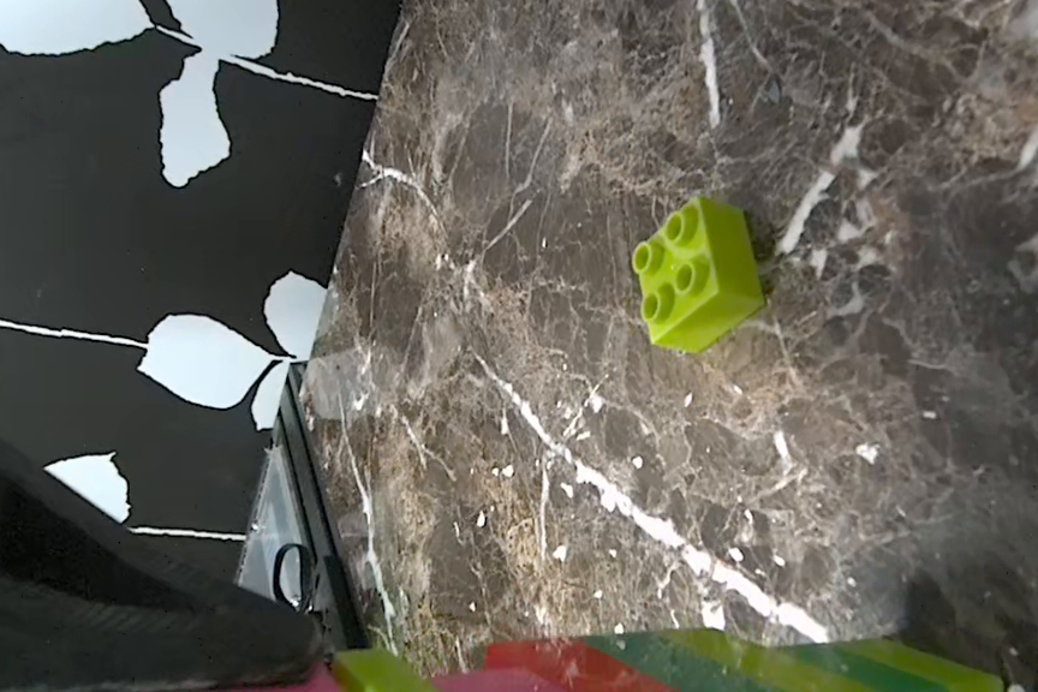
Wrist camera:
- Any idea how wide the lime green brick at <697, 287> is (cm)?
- approximately 3.6 centimetres
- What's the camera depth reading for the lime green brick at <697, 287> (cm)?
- approximately 23.0 centimetres
